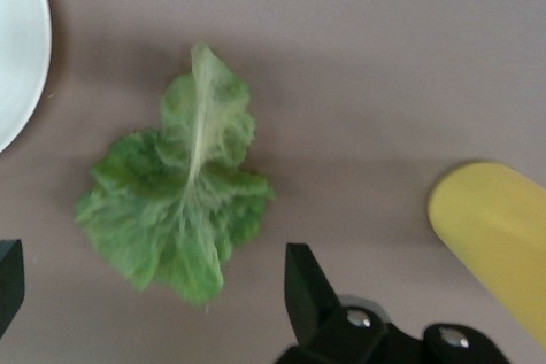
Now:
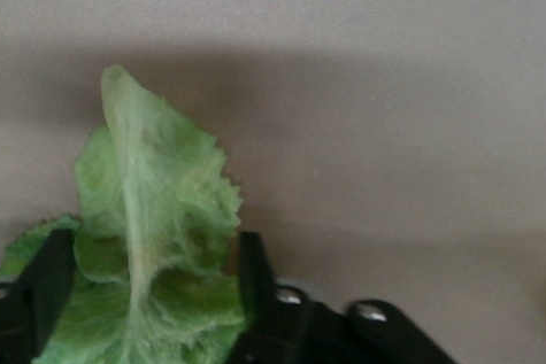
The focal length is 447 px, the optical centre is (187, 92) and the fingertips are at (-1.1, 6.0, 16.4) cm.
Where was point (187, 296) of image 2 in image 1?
[220, 177]
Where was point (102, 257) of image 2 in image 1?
[173, 151]
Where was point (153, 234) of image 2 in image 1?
[208, 138]
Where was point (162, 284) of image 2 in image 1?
[207, 169]
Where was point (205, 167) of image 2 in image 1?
[239, 103]
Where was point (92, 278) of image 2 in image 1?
[166, 163]
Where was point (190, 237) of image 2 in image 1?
[225, 143]
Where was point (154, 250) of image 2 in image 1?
[206, 147]
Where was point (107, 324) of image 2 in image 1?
[172, 190]
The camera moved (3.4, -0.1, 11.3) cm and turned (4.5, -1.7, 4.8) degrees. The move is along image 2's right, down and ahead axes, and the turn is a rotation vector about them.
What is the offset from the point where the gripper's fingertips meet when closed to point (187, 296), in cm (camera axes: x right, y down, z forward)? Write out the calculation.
Same point in image 1: (220, 177)
Lens distortion: small
Without the rotation = (220, 177) rotated by (-4.5, 1.7, -4.8) degrees = (243, 211)
Parallax in y = 211 - 296 = -85 px
Pixels from centre = 211 - 92 = 119 px
Depth = (focal length × move down - pixels from centre × move ahead) / parallax = (447 × (-0.1) - 119 × 11.3) / (-85) = (-44.7 - 1344.7) / (-85) = -1389.4 / (-85) = 16.3 cm
Right of the camera = (x - centre x) × depth / focal length = (187 - 187) × 16.3 / 447 = 0.0 cm
Down from the camera = (y - centre y) × depth / focal length = (296 - 92) × 16.3 / 447 = 7.4 cm
Offset = (right, down, depth) - fingertips = (0.0, 7.4, 16.3) - (-1.1, 6.0, 16.4) = (1.1, 1.4, -0.1) cm
If I closed now, would that point be between the fingertips? maybe
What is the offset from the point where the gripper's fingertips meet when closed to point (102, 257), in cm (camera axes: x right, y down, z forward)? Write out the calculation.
Same point in image 1: (173, 151)
Lens distortion: small
Without the rotation = (173, 151) rotated by (-4.5, 1.7, -4.8) degrees = (193, 188)
Parallax in x = 193 - 102 = 91 px
Pixels from centre = 193 - 187 = 6 px
Depth = (focal length × move right - pixels from centre × move ahead) / parallax = (447 × 3.4 - 6 × 11.3) / 91 = (1519.8 - 67.8) / 91 = 1452 / 91 = 16.0 cm
Right of the camera = (x - centre x) × depth / focal length = (102 - 187) × 16.0 / 447 = -3.0 cm
Down from the camera = (y - centre y) × depth / focal length = (257 - 92) × 16.0 / 447 = 5.9 cm
Offset = (right, down, depth) - fingertips = (-3.0, 5.9, 16.0) - (-1.1, 6.0, 16.4) = (-1.9, -0.1, -0.4) cm
If I closed now, would that point be between the fingertips? yes
